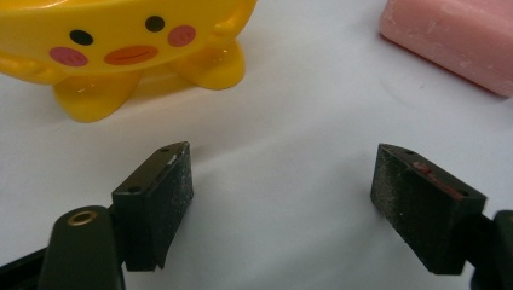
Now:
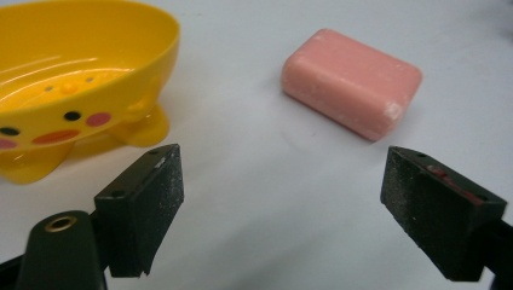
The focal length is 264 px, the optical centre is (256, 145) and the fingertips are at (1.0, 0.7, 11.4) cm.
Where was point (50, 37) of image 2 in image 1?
out of view
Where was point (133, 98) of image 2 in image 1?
[224, 11]
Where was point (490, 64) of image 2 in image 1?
out of view
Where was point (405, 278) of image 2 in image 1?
out of view
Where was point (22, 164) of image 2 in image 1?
[85, 97]
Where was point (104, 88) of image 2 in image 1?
out of view
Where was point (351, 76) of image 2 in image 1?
[492, 7]
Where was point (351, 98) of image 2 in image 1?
[491, 36]
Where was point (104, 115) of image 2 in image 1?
[189, 31]
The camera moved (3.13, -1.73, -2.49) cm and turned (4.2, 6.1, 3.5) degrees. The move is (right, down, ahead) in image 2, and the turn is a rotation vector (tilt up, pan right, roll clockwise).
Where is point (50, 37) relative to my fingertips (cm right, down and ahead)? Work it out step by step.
Same point in image 1: out of view, so can't triangulate
Depth by eye ≈ 13.7 cm
Right of the camera = (x - centre x) × depth / focal length = (50 - 256) × 13.7 / 264 = -10.7 cm
Down from the camera = (y - centre y) × depth / focal length = (37 - 145) × 13.7 / 264 = -5.6 cm
Offset = (right, down, depth) - fingertips = (-10.7, -5.6, 13.7) - (1.0, 0.7, 11.4) = (-11.7, -6.3, 2.3) cm
If I closed now, would that point be between the fingertips? no
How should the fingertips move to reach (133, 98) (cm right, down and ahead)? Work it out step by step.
Same point in image 1: (224, 11)
Lens distortion: small
Without the rotation = (224, 11) rotated by (-4.2, -6.1, -3.5) degrees = (189, 35)
Parallax in y = 35 - 98 = -63 px
Pixels from centre = 35 - 145 = -110 px
Depth = (focal length × move down - pixels from centre × move ahead) / parallax = (264 × (-1.73) - (-110) × (-2.49)) / (-63) = (-456.72 - 273.9) / (-63) = -730.62 / (-63) = 11.6 cm
Right of the camera = (x - centre x) × depth / focal length = (133 - 256) × 11.6 / 264 = -5.4 cm
Down from the camera = (y - centre y) × depth / focal length = (98 - 145) × 11.6 / 264 = -2.1 cm
Offset = (right, down, depth) - fingertips = (-5.4, -2.1, 11.6) - (1.0, 0.7, 11.4) = (-6.4, -2.8, 0.2) cm
If I closed now, would that point be between the fingertips? no
